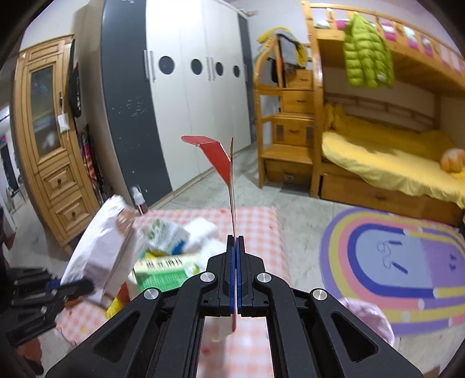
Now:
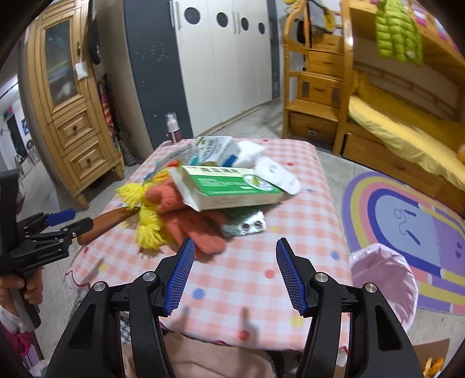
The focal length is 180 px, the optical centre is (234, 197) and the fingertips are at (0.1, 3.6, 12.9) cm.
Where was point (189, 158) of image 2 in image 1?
[143, 246]
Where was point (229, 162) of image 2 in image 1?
[178, 248]
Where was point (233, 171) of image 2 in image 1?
[176, 263]
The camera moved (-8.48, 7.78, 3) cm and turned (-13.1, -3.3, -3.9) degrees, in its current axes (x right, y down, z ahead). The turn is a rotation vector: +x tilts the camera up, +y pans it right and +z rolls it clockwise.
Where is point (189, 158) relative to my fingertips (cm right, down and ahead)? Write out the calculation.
Match in image 1: (143, 246)
Lens distortion: too large to triangulate
Depth by eye ≈ 28.4 cm
Right of the camera ≈ -7.4 cm
Down from the camera ≈ -6.4 cm
From the fingertips = (right, down, depth) − fingertips = (-7.4, -6.4, 28.4) − (0.1, 3.6, 12.9) = (-7.5, -10.0, 15.5) cm
Would the fingertips close on that exact spot? no
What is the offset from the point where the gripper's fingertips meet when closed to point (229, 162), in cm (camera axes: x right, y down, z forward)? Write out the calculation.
Match in image 1: (178, 248)
Lens distortion: too large to triangulate
Depth by eye ≈ 32.0 cm
Right of the camera ≈ -1.0 cm
Down from the camera ≈ -6.4 cm
From the fingertips = (right, down, depth) − fingertips = (-1.0, -6.4, 32.0) − (0.1, 3.6, 12.9) = (-1.1, -10.0, 19.1) cm
Would the fingertips close on that exact spot? no
